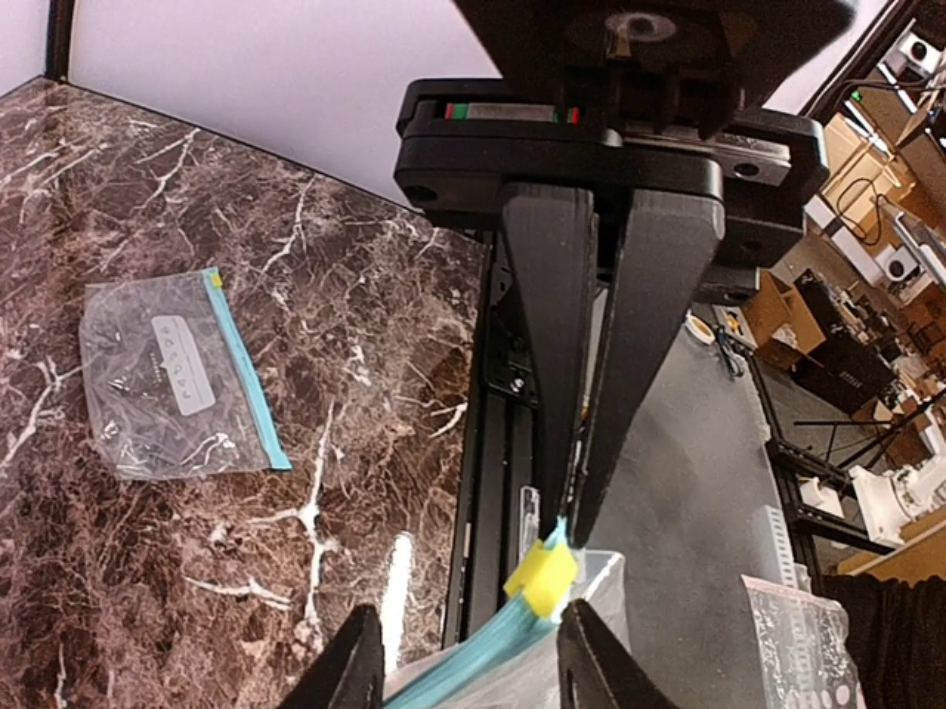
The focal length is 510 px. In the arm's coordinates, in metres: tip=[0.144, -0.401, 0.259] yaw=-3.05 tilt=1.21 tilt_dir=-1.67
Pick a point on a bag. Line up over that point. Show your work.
Bag: at (179, 409)
Where the gripper would land: (292, 688)
Gap right in the image: about -0.114 m
Gap up in the image: about 0.169 m
Image right, in the arm's axes = (cos(yaw), sin(yaw)) = (cos(-3.05), sin(-3.05)) = (-0.996, -0.091)
Image up, in the arm's axes = (-sin(yaw), cos(yaw)) = (0.091, -0.996)
Move = gap right * image right + gap up * image up = -0.114 * (-0.996, -0.091) + 0.169 * (0.091, -0.996) = (0.129, -0.158) m
Goal = tip + move = (0.144, -0.401) + (0.129, -0.158) = (0.273, -0.559) m
Length of the move = sqrt(0.129^2 + (-0.158)^2) = 0.204 m
Lined up before the move (within 0.02 m)? 0.204 >= 0.02, so no
